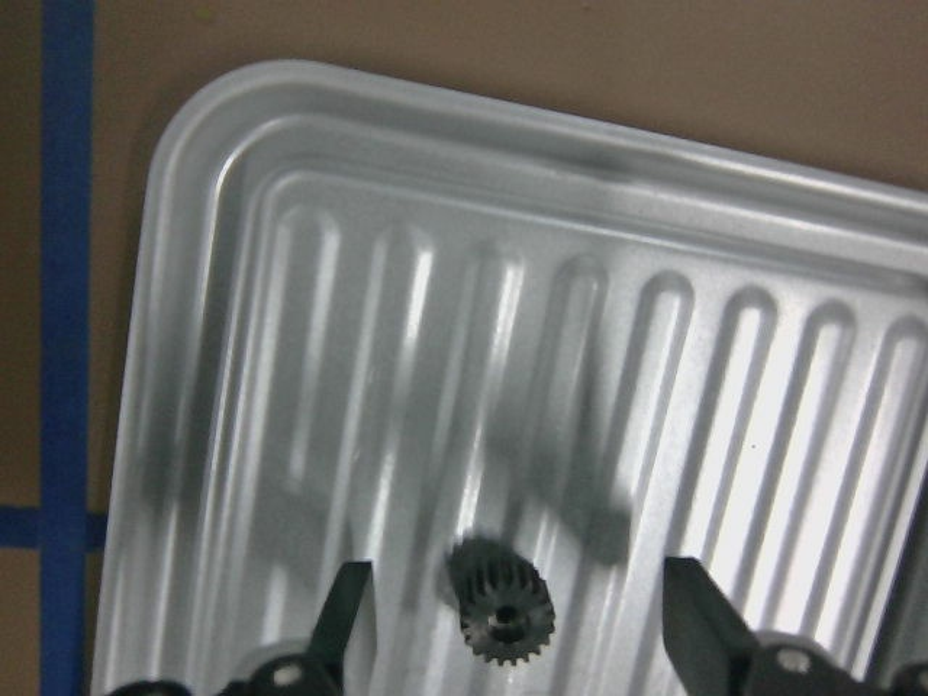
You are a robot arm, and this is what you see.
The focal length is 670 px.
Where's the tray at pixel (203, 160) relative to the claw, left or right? left
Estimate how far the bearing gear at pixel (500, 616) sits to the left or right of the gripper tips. left 0.4cm
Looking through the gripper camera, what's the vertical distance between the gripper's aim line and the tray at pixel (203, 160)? up 9.8cm
